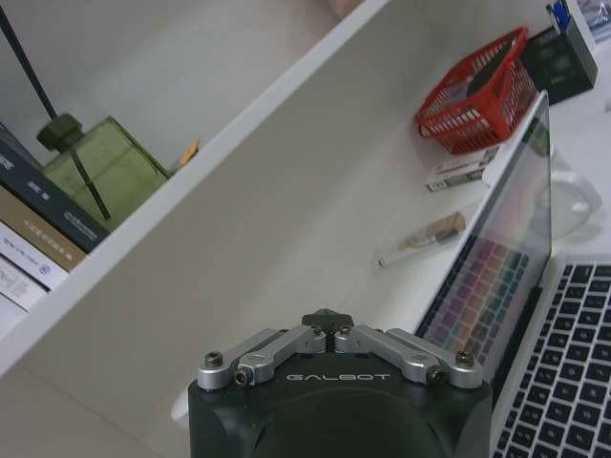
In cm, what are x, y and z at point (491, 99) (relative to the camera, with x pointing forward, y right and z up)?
(64.4, 32.0, 23.0)

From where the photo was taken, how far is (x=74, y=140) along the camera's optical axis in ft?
1.208

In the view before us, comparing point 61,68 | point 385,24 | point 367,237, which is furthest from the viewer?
point 385,24

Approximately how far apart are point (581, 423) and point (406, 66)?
73.3 centimetres

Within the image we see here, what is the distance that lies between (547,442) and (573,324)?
11.0 cm

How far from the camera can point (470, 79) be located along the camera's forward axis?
31.84 inches

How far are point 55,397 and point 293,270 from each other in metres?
0.357

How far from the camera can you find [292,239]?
632mm

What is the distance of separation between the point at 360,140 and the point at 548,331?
481 mm

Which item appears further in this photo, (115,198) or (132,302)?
(132,302)

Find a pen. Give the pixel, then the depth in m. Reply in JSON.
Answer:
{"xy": [420, 243], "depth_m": 0.588}

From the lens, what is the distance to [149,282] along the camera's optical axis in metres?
0.511

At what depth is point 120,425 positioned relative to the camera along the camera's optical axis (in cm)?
48.1

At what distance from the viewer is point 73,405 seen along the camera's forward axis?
1.472 feet

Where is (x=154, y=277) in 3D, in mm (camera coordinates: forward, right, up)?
(515, -209, -61)

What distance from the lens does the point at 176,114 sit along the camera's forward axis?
547 millimetres

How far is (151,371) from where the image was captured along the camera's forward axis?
505mm

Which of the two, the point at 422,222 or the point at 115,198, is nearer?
the point at 115,198
